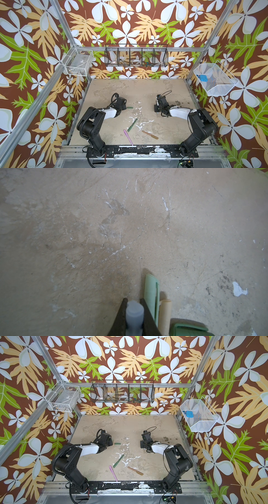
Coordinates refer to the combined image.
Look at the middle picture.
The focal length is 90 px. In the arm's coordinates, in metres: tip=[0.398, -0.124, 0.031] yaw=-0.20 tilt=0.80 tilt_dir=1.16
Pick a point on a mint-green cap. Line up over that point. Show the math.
Mint-green cap: at (151, 295)
Where the gripper would land: (129, 302)
Offset right in the picture ≈ 0.023 m
Offset up in the picture ≈ 0.008 m
Picture right, in the arm's axes = (cos(yaw), sin(yaw)) = (cos(-0.20), sin(-0.20)) = (0.980, -0.199)
Picture up, in the arm's axes = (-sin(yaw), cos(yaw)) = (0.199, 0.980)
Move = offset right × picture right + offset up × picture up = 0.023 × (0.980, -0.199) + 0.008 × (0.199, 0.980) = (0.024, 0.003) m
Goal = tip + move = (0.398, -0.124) + (0.024, 0.003) = (0.422, -0.121) m
Distance to move = √(0.024² + 0.003²) = 0.024 m
Already lined up (within 0.02 m)? 0.024 ≥ 0.02, so no
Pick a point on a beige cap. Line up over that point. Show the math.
Beige cap: at (165, 313)
Where the gripper would land: (129, 302)
Offset right in the picture ≈ 0.040 m
Offset up in the picture ≈ -0.011 m
Picture right, in the arm's axes = (cos(yaw), sin(yaw)) = (cos(-0.20), sin(-0.20)) = (0.980, -0.199)
Picture up, in the arm's axes = (-sin(yaw), cos(yaw)) = (0.199, 0.980)
Move = offset right × picture right + offset up × picture up = 0.040 × (0.980, -0.199) + (-0.011) × (0.199, 0.980) = (0.037, -0.019) m
Goal = tip + move = (0.398, -0.124) + (0.037, -0.019) = (0.435, -0.143) m
Distance to move = √(0.037² + (-0.019)²) = 0.042 m
Already lined up (within 0.02 m)? 0.042 ≥ 0.02, so no
